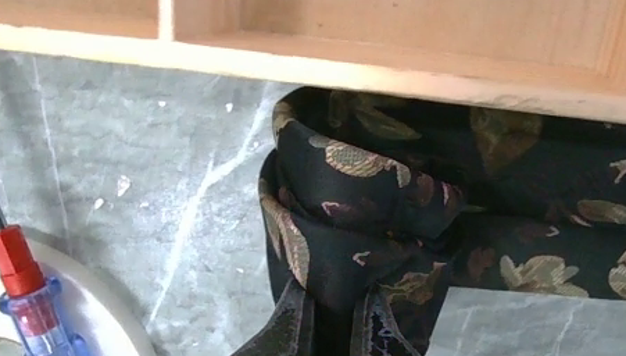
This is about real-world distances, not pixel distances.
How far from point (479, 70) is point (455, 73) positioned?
13 mm

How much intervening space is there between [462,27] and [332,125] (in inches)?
1.85

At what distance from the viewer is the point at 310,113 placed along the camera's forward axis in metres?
0.172

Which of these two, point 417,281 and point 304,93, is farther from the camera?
point 304,93

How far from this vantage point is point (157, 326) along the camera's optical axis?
23.0cm

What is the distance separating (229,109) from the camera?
0.199 m

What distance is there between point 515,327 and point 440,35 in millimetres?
101

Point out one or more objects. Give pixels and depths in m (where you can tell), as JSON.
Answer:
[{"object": "tie", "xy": [615, 234]}, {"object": "wooden tray", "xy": [450, 52]}, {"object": "table", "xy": [129, 205], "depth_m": 0.218}]

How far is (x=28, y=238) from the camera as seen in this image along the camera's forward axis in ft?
0.760

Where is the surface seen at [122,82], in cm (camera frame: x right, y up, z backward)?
(-6.2, 3.1, -20.5)

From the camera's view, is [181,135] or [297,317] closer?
[297,317]

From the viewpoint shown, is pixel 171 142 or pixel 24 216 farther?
pixel 24 216

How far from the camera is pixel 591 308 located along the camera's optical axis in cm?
19.0

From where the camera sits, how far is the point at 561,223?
17.6 centimetres

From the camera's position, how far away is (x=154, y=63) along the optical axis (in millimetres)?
147

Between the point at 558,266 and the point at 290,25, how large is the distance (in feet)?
0.358

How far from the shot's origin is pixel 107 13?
196 mm

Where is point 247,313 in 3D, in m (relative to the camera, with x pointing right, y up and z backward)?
(-0.023, -0.050, -0.220)
